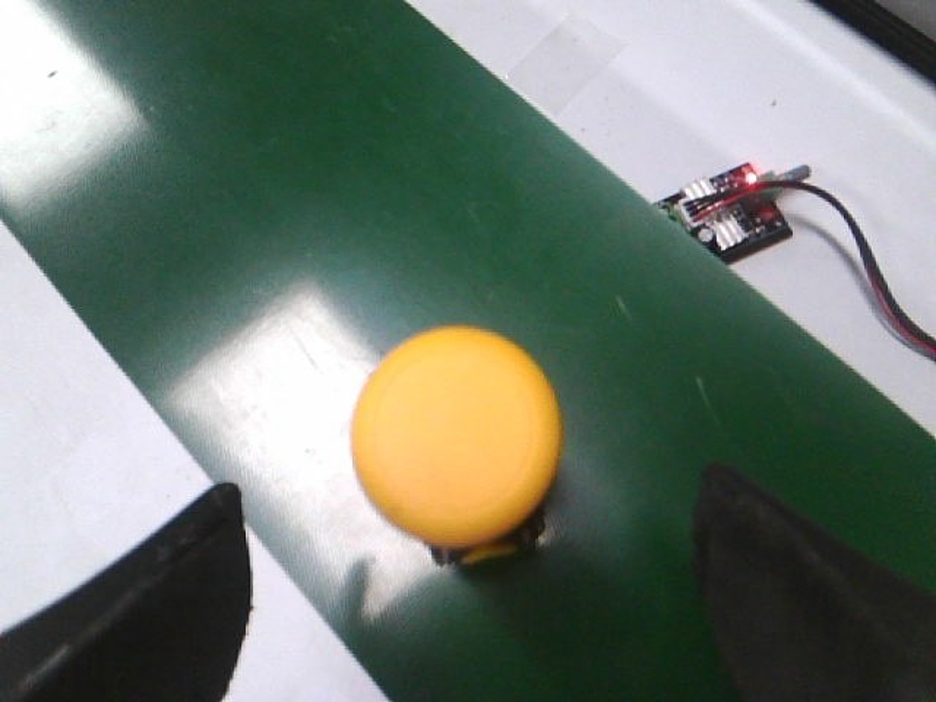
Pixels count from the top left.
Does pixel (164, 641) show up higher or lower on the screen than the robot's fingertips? lower
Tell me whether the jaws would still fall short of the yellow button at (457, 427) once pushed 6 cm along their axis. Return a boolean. false
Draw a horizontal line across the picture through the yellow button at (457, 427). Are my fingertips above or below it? below
